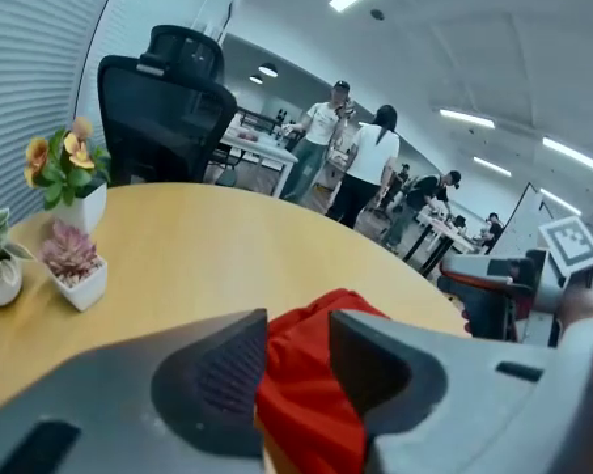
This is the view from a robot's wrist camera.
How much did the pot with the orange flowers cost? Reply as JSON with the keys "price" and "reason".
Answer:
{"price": null, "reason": "The photo doesn't show what it cost, so I can't tell."}
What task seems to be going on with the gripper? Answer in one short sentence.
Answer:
The gripper seems to be handling a piece of red cloth at a table.
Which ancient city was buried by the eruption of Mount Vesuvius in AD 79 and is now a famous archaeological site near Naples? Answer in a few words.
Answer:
Pompeii
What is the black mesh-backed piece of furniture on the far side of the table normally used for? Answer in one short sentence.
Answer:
It is normally used for sitting on, such as while working at a desk.
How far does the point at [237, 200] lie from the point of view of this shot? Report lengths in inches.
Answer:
20.6
